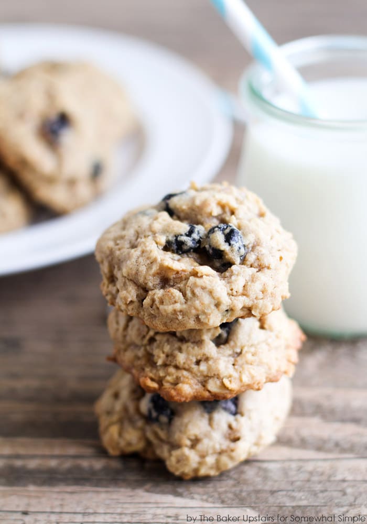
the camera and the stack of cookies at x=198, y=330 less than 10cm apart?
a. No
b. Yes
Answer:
a.
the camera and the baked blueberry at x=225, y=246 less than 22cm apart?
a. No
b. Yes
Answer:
a.
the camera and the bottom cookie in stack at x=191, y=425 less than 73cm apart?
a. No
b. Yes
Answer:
b.
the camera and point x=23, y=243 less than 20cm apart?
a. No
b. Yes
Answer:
a.
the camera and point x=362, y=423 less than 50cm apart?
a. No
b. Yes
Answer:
b.
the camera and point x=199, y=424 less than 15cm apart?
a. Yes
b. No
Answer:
b.
